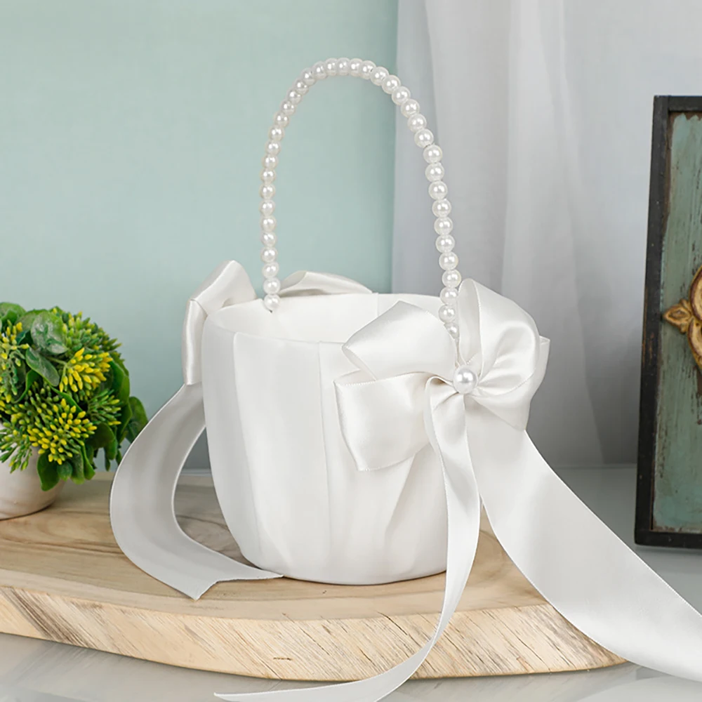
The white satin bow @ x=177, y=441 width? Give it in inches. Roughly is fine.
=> My estimate is 4 in.
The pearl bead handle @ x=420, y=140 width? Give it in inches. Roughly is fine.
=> My estimate is 4 in.
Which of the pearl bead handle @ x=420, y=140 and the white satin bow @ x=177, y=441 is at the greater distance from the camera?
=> I think the white satin bow.
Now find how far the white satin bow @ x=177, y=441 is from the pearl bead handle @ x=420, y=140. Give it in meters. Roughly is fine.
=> My estimate is 0.21 m.
